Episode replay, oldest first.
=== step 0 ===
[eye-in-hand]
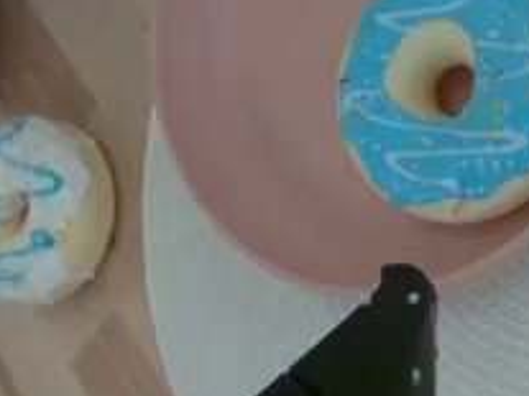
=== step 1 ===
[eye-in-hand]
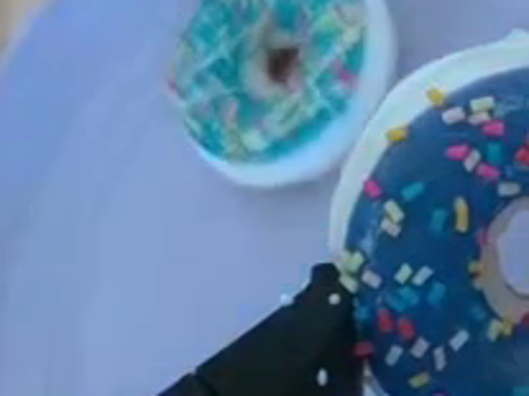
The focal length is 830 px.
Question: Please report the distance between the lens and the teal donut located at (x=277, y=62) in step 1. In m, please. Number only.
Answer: 0.163

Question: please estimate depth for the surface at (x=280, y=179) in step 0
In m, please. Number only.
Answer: 0.311

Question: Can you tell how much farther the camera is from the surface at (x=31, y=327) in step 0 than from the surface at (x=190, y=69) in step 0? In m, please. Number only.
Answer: 0.080

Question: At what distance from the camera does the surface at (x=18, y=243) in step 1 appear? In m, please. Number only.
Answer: 0.197

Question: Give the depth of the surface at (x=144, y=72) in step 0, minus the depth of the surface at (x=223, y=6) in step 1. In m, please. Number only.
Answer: 0.206

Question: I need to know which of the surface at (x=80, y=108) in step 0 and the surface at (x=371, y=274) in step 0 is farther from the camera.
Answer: surface at (x=80, y=108) in step 0

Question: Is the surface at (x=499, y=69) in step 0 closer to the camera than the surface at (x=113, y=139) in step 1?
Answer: No

